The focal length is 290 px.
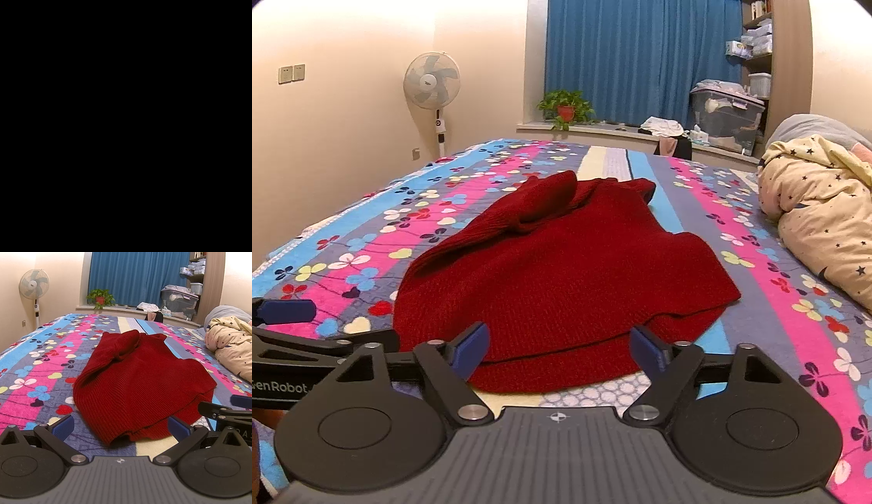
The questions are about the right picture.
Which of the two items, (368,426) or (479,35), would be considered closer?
(368,426)

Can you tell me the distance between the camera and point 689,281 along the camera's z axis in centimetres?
40.8

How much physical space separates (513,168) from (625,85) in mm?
1911

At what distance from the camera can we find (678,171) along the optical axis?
1.215m

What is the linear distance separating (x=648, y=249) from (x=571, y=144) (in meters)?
1.223

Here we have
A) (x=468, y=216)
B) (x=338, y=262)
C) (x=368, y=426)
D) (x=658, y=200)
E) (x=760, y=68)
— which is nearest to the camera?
(x=368, y=426)

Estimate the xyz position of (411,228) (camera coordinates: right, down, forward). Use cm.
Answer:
(-31.8, -7.0, 56.8)

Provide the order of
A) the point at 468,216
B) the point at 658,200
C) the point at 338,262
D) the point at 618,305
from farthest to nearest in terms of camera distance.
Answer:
1. the point at 658,200
2. the point at 468,216
3. the point at 338,262
4. the point at 618,305

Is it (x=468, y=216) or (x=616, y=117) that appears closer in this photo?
(x=468, y=216)

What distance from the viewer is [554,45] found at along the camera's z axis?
2.166 meters

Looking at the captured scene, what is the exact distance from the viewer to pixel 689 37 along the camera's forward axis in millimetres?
1851

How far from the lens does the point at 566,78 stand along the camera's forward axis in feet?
7.624

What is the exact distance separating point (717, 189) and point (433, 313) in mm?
1118

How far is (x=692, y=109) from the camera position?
2141 millimetres

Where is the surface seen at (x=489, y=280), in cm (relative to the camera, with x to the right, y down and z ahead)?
(-8.9, 2.6, 36.6)

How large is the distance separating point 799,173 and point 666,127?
1601 mm

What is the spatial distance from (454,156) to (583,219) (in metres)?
0.904

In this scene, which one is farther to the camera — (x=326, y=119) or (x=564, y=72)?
(x=564, y=72)

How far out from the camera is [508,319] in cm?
33.0

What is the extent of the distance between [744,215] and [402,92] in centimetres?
220.3

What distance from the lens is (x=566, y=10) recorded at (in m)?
1.958

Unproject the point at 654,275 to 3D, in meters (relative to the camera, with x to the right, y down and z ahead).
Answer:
(0.144, 0.023, 0.420)

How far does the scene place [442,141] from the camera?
1.973 m
